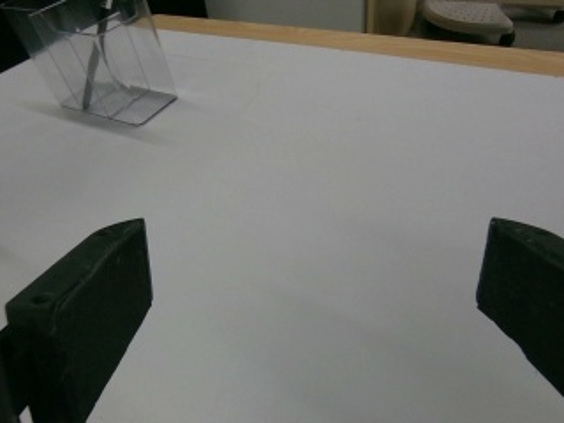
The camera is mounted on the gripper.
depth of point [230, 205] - 26.8 cm
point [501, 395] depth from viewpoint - 16.4 cm
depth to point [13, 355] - 5.9 cm
